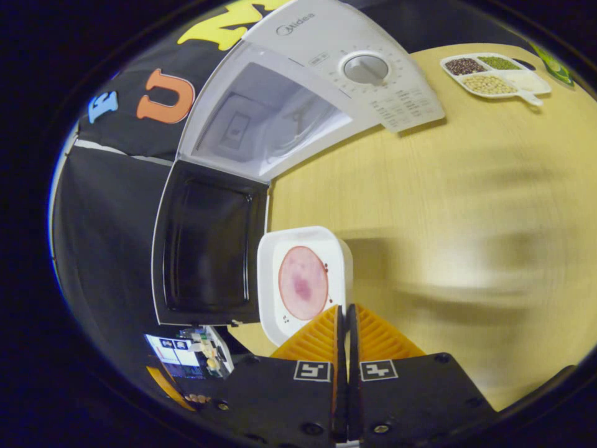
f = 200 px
Input: If I'm looking through this camera, how far away is the spot at (481, 312)? Tell me briefly.
Output: I'd say 4.4 in.
Input: If I'm looking through this camera, how far away is the spot at (216, 272)? Tell me briefly.
Output: I'd say 13.7 in.
Input: If I'm looking through this camera, how far away is the spot at (321, 117)? Tell me briefly.
Output: I'd say 12.2 in.
Input: If I'm looking through this camera, how far away is the spot at (270, 194)? Tell me briefly.
Output: I'd say 19.2 in.
Input: If I'm looking through this camera, how far away is the spot at (177, 260)? Tell me briefly.
Output: I'd say 12.1 in.
